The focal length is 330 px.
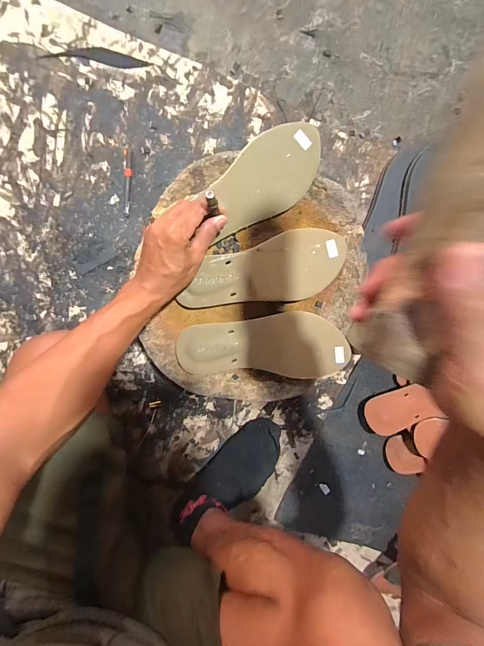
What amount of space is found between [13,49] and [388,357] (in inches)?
25.42

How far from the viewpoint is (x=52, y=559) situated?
1.251 ft

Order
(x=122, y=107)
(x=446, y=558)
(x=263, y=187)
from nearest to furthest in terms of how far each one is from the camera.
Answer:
(x=446, y=558) → (x=263, y=187) → (x=122, y=107)

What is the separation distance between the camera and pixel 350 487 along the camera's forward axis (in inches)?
24.26

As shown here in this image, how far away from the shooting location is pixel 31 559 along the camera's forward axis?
1.224 feet

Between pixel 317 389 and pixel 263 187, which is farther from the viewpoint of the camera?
pixel 317 389

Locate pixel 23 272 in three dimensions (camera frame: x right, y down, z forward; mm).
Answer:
(-340, -78, 515)

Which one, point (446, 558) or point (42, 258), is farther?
point (42, 258)

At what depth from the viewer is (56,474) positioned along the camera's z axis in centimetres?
40.6

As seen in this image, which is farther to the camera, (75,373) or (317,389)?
(317,389)

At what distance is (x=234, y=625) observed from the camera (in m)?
0.27

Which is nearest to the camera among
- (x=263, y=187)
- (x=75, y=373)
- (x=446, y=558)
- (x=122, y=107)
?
(x=446, y=558)

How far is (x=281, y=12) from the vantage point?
1.667 ft

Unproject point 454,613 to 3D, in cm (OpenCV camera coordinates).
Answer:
(17.4, 23.7, 27.1)

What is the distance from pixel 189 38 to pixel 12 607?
766mm

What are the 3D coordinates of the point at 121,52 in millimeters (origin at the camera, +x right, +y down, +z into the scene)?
(-180, -402, 490)

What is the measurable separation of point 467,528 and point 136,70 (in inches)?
26.44

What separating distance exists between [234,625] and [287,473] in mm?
345

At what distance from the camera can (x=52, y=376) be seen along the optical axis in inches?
12.46

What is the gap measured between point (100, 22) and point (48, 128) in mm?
169

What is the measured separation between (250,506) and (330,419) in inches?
8.70

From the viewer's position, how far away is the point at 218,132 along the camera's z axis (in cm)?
51.9

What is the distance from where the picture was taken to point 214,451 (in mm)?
590
